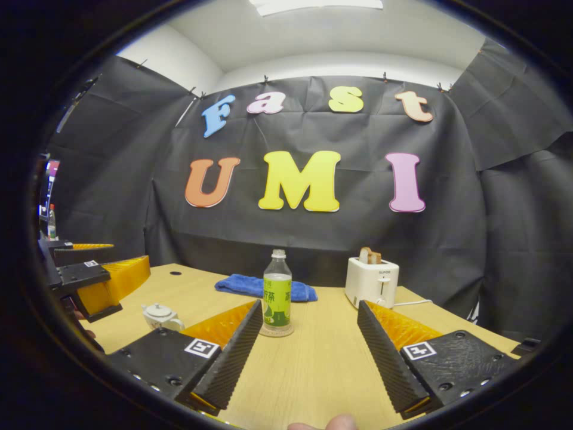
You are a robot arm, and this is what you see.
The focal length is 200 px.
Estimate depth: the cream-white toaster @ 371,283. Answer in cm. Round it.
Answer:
Roughly 46 cm.
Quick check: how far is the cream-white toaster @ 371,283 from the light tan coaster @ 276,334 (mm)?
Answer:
approx 304 mm
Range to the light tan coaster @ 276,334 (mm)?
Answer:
The light tan coaster @ 276,334 sits about 337 mm away.
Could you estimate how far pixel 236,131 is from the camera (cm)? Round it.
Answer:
Close to 100 cm.
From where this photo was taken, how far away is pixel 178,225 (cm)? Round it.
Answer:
96 cm, roughly.
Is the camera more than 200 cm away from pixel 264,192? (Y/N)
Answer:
N
